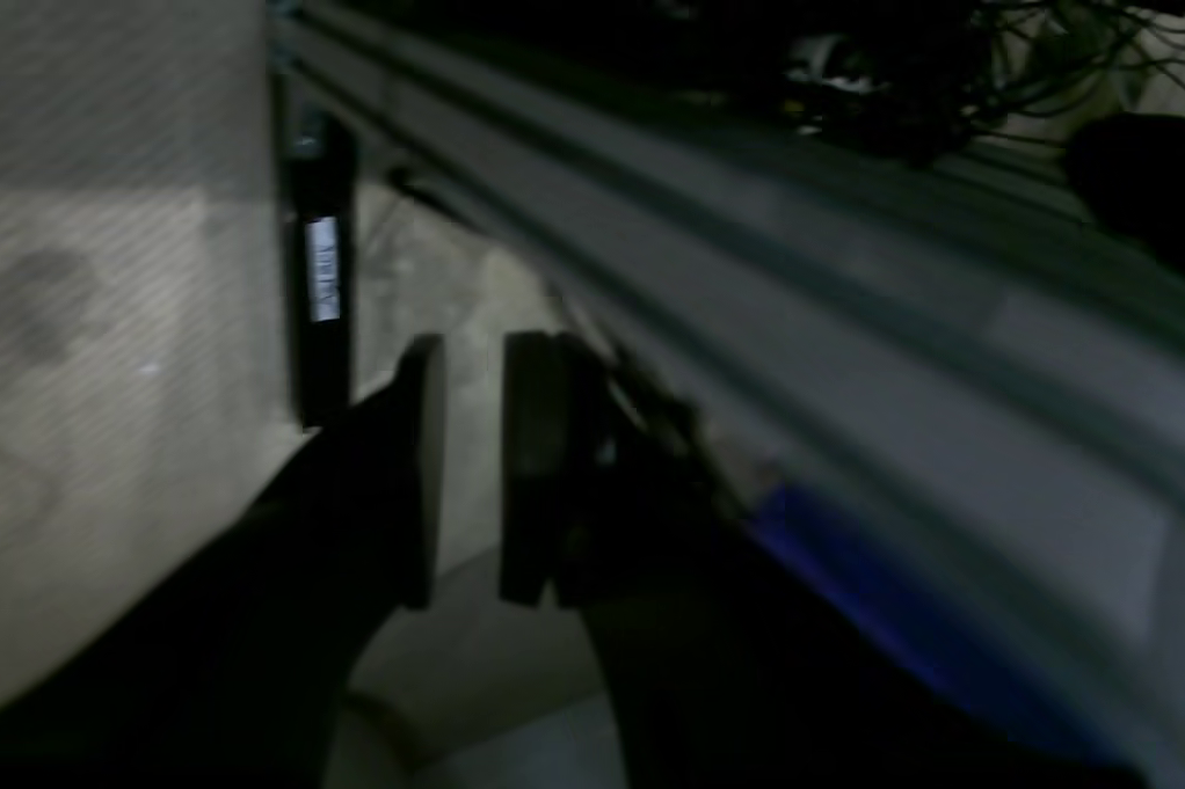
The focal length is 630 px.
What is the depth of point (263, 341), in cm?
62.5
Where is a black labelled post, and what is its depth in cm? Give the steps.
Position in the image: (322, 278)
Opposite edges: (282, 253), (353, 249)
Span in the image = √((353 - 282)² + (253 - 249)²) = 71 px
Physical span ≈ 6.1 cm
Distance from the camera = focal length × physical span / span in the image = 630 × 6.1 / 71 = 54.1 cm
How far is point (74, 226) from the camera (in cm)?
50.5
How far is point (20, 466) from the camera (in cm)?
58.2
